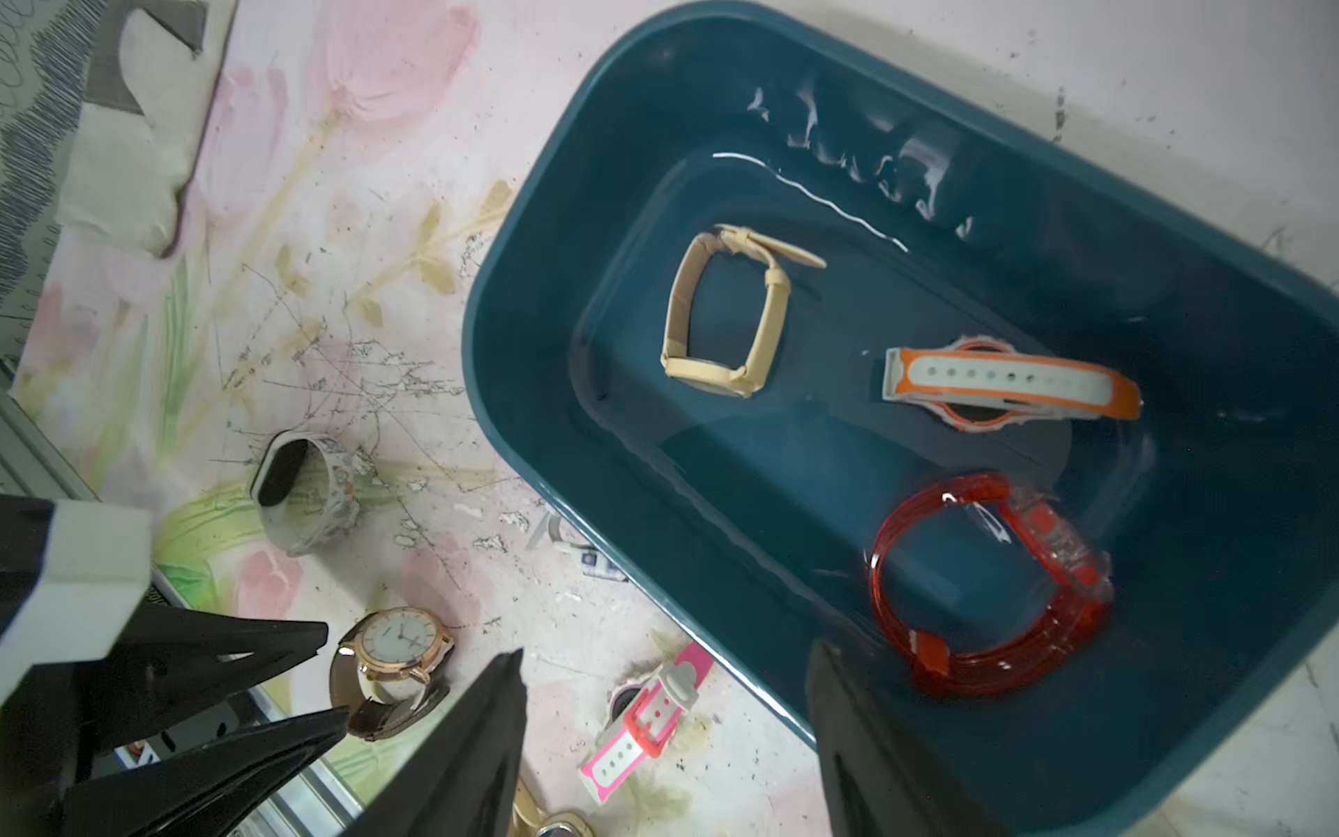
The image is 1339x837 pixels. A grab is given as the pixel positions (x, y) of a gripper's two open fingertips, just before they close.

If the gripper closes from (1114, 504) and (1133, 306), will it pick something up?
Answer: No

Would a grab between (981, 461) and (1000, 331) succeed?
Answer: Yes

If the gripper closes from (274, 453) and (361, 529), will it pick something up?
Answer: Yes

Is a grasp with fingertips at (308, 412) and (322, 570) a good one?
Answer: Yes

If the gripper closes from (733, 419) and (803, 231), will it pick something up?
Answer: Yes

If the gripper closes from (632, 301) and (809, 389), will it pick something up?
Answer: Yes

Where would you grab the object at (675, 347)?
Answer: [[652, 278], [806, 355]]

